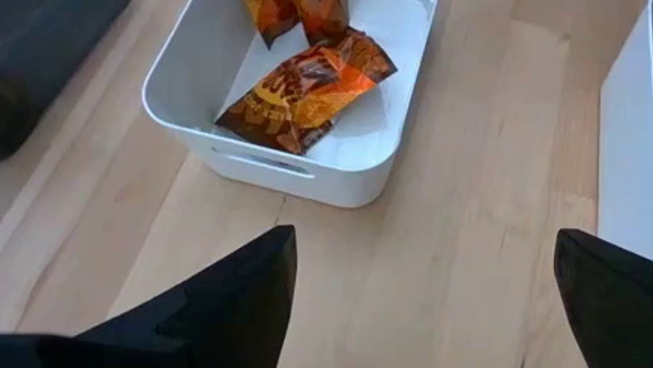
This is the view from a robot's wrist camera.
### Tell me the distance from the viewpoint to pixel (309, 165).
Depth: 25 centimeters.

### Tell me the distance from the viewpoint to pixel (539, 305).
Depth: 28 centimeters.

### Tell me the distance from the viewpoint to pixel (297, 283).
Depth: 30 centimeters.

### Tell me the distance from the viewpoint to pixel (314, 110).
Depth: 32 centimeters.

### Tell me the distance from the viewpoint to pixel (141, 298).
Depth: 30 centimeters.

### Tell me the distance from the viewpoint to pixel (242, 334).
Depth: 8 centimeters.

